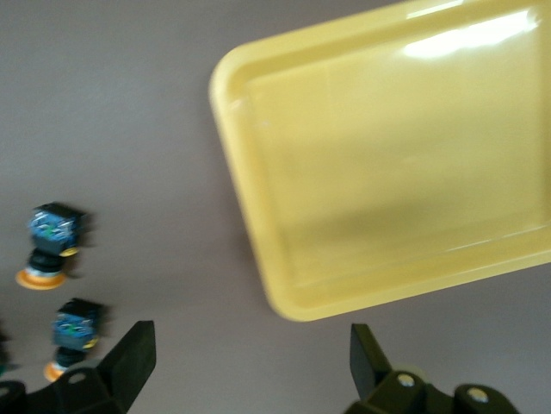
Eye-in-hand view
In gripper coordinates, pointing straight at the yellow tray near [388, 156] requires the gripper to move up.
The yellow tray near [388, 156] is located 23.2 centimeters from the end effector's fingertips.
